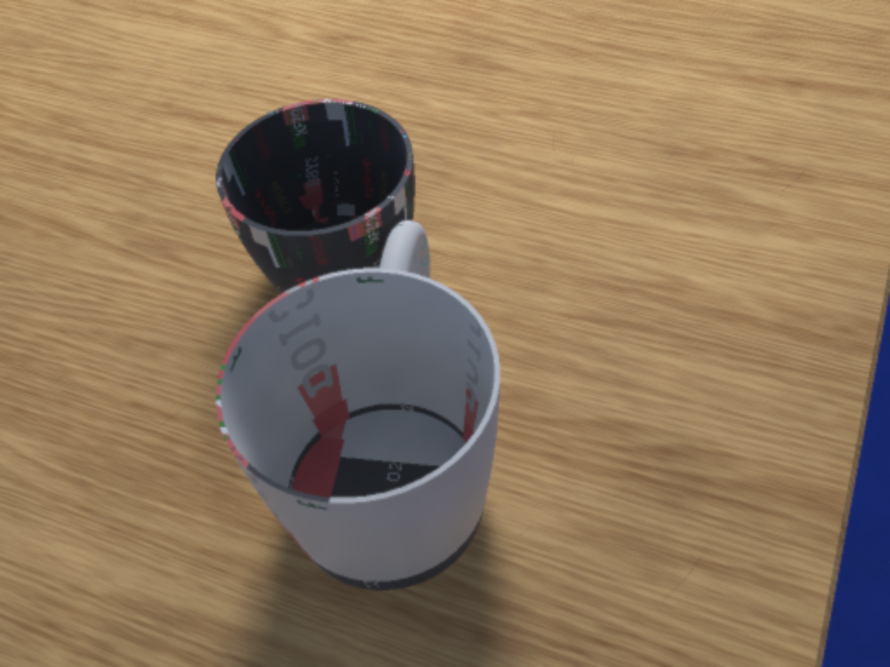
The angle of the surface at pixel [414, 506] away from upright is 3°.
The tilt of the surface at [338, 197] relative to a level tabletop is 74°.
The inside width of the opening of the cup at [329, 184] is 6.6 cm.
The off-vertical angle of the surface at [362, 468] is 90°.
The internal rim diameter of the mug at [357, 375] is 7.6 cm.
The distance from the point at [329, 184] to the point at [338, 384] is 10.2 cm.
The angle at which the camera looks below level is 52°.
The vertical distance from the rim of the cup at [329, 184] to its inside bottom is 5.1 cm.
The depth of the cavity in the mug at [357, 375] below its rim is 6.5 cm.
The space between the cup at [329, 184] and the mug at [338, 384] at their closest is 0.6 cm.
